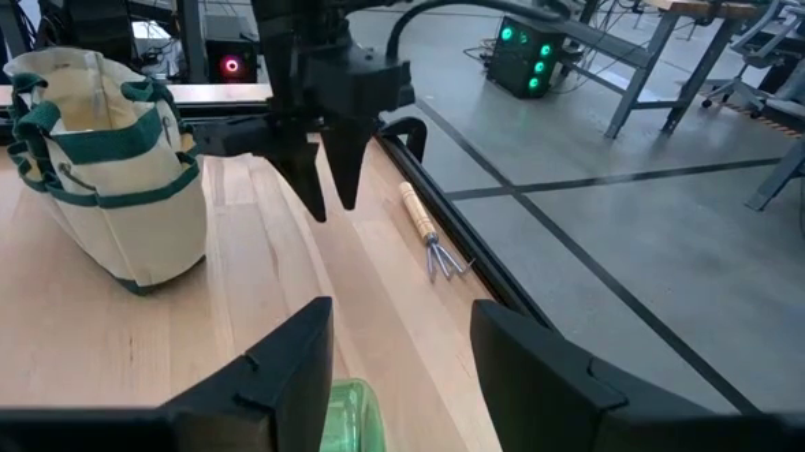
To line the gripper up with the spray bottle located at (346, 437) in its own frame, it must move one hundred eleven millimetres down.
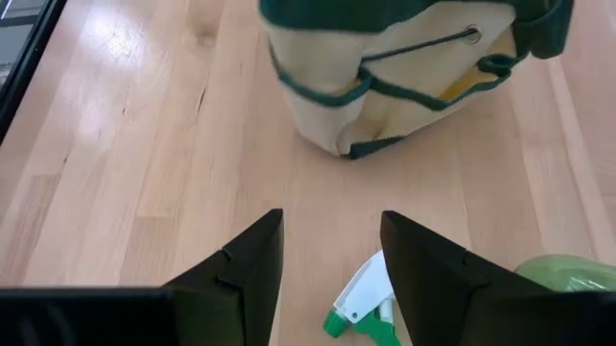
To line the gripper up with the spray bottle located at (371, 303) in its own frame, it must move one hundred millimetres down.
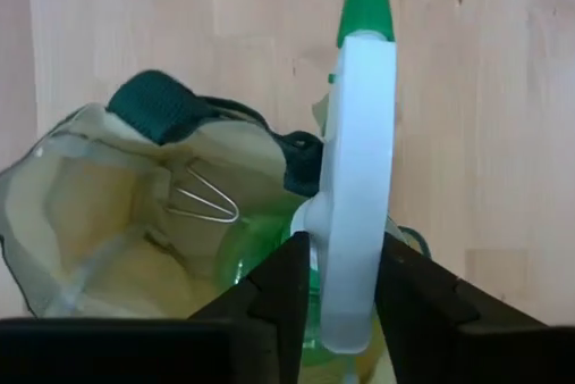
To line the gripper up with the green spray bottle located at (353, 110) in its own frame, it must move forty-one millimetres up.
